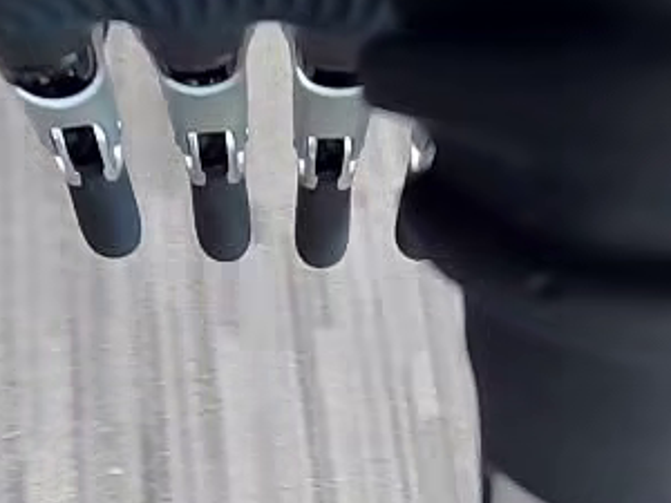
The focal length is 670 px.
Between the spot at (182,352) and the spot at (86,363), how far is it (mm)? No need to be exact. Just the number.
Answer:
92
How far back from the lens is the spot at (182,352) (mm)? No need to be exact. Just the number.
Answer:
646
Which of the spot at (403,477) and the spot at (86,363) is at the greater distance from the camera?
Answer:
spot at (403,477)
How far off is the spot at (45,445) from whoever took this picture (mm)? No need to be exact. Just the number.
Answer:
553
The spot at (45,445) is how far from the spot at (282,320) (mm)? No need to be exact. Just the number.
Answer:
268
